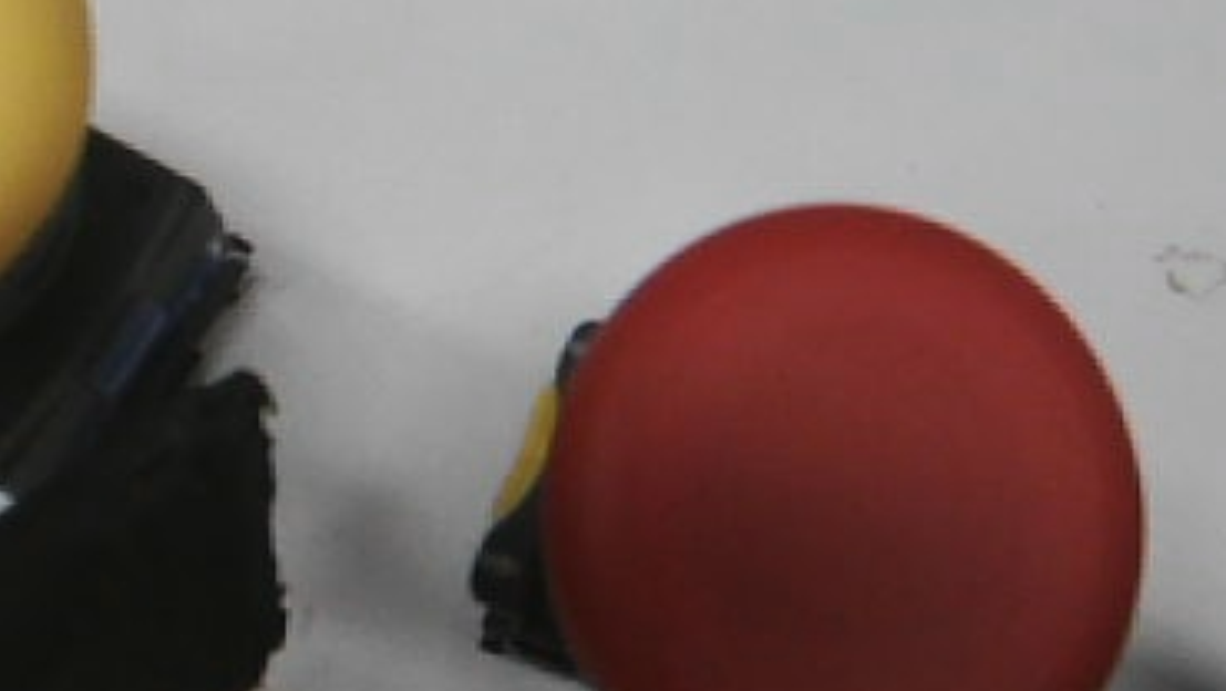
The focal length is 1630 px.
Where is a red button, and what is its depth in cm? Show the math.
Pixel: (845, 499)
Opposite edges: (546, 519), (1141, 519)
Apparent size = 1141 - 546 = 595 px
Physical size ~ 3.8 cm
Distance = focal length * physical size / apparent size = 1630 * 3.8 / 595 = 10.4 cm
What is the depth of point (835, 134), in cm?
19.0
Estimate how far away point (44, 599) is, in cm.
8.0
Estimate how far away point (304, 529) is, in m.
0.17
